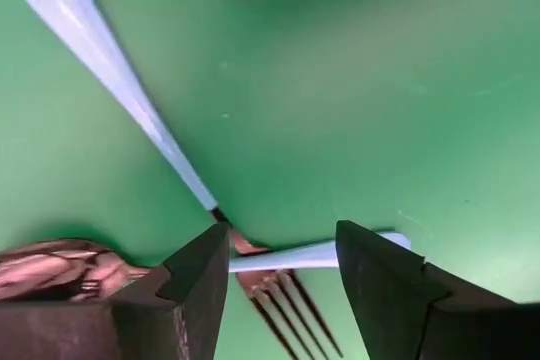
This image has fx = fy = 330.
### How far in front of the end effector tip, along its axis, is the fork at <132, 91>?
A. 1 cm B. 2 cm
B.

### Do the fingers need to come up or go down in the wrist cam's view to aim at the fork at <132, 91>?
A. up B. down
A.

### In the wrist camera image, what side-to-side and up-down translation aligns the tool tip with the spoon at <32, 272>?
A. right: 8 cm, down: 1 cm B. left: 8 cm, down: 1 cm
B.

### From the wrist camera view, is the fork at <132, 91> on the gripper's left side?
A. Yes B. No
A.

### How far from the camera would you say the spoon at <32, 272> is?
A. 11 cm B. 17 cm
A.

